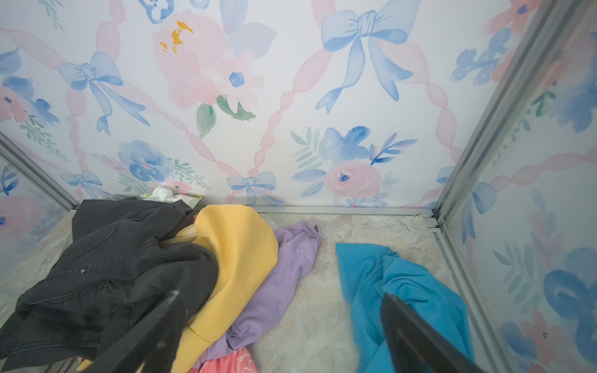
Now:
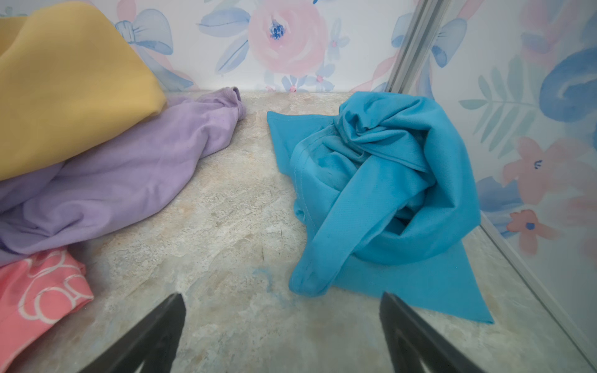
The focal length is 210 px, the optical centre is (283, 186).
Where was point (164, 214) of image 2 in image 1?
[280, 323]
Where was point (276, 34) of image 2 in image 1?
[343, 179]
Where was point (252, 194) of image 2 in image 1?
[327, 315]
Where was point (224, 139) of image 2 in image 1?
[309, 268]
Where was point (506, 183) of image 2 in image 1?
[526, 337]
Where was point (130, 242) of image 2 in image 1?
[266, 340]
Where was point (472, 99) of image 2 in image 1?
[501, 254]
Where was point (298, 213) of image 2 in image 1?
[355, 338]
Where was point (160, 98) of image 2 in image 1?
[276, 246]
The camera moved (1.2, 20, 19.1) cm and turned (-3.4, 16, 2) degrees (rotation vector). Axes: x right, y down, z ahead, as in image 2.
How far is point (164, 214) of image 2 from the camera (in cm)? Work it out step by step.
In image 1: (280, 323)
Lens distortion: small, but non-square pixels can throw off triangulation
Depth by eye ≈ 21.6 cm
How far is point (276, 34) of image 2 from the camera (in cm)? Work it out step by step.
In image 1: (343, 179)
Lens distortion: small, but non-square pixels can throw off triangulation
Depth by eye ≈ 37.2 cm
